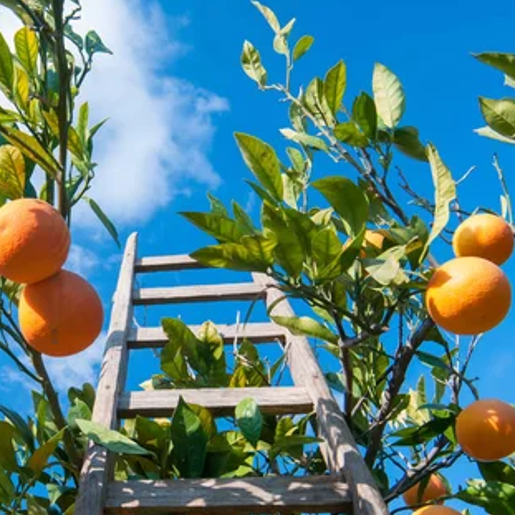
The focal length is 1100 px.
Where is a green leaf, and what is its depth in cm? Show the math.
Pixel: (441, 194)
Opposite edges: (431, 144), (437, 237)
Size in pixels = √((437 - 431)² + (237 - 144)²) = 93 px
True size ≈ 9.3 cm
Distance from the camera = focal length · true size / size in pixels = 1100 · 9.3 / 93 = 110.0 cm
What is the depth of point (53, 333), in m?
1.010
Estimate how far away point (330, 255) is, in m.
1.083
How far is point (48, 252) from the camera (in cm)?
99.3
